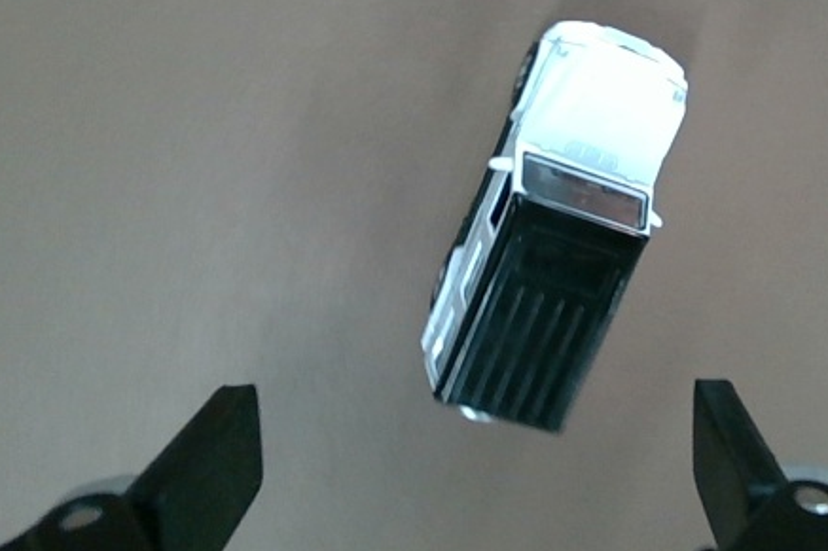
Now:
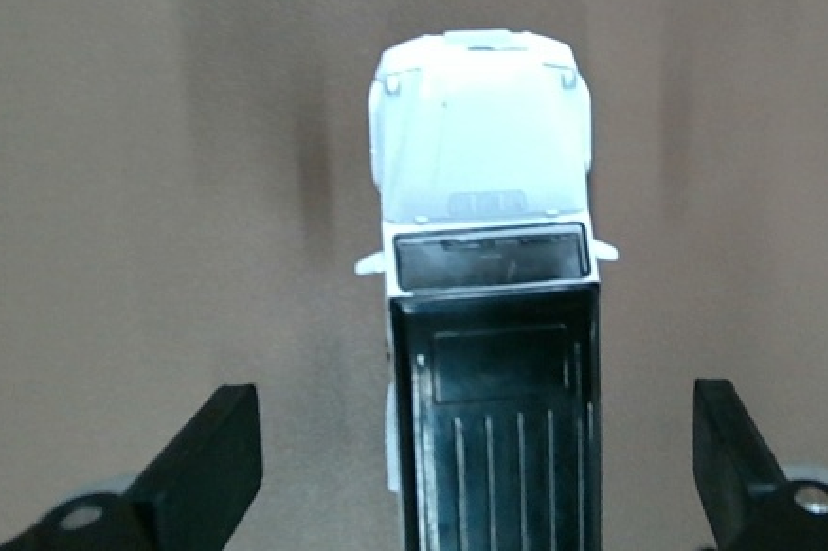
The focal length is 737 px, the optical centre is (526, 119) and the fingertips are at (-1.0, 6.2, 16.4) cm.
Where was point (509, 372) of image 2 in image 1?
[569, 270]
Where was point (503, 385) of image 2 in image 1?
[561, 277]
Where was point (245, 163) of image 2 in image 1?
[422, 54]
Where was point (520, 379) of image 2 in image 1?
[573, 278]
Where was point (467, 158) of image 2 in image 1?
[592, 119]
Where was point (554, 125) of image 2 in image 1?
[655, 120]
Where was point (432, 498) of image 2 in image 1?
[484, 327]
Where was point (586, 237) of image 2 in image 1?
[647, 205]
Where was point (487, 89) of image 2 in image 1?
[624, 79]
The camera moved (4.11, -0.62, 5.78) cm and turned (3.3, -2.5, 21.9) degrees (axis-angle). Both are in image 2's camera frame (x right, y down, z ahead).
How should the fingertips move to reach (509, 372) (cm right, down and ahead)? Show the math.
Same point in image 1: (569, 270)
Lens distortion: small
Without the rotation = (569, 270) rotated by (-3.3, 2.5, -21.9) degrees = (664, 281)
Disparity in x = 664 - 509 = 155 px
Pixels from centre = 664 - 526 = 138 px
Depth = (focal length × move right - pixels from centre × move ahead) / disparity = (737 × 4.11 - 138 × 5.78) / 155 = (3029.07 - 797.64) / 155 = 2231.43 / 155 = 14.4 cm
Right of the camera = (x - centre x) × depth / focal length = (509 - 526) × 14.4 / 737 = -0.3 cm
Down from the camera = (y - centre y) × depth / focal length = (372 - 119) × 14.4 / 737 = 4.9 cm
From the fingertips = (right, down, depth) - fingertips = (-0.3, 4.9, 14.4) - (-1.0, 6.2, 16.4) = (0.7, -1.3, -2.0) cm
Between the fingers? maybe
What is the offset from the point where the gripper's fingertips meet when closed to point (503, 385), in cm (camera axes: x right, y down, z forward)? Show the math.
Same point in image 1: (561, 277)
Lens distortion: small
Without the rotation = (561, 277) rotated by (-3.3, 2.5, -21.9) degrees = (659, 291)
Disparity in x = 659 - 503 = 156 px
Pixels from centre = 659 - 526 = 133 px
Depth = (focal length × move right - pixels from centre × move ahead) / disparity = (737 × 4.11 - 133 × 5.78) / 156 = (3029.07 - 768.74) / 156 = 2260.33 / 156 = 14.5 cm
Right of the camera = (x - centre x) × depth / focal length = (503 - 526) × 14.5 / 737 = -0.5 cm
Down from the camera = (y - centre y) × depth / focal length = (385 - 119) × 14.5 / 737 = 5.2 cm
From the fingertips = (right, down, depth) - fingertips = (-0.5, 5.2, 14.5) - (-1.0, 6.2, 16.4) = (0.5, -1.0, -1.9) cm
Between the fingers? maybe
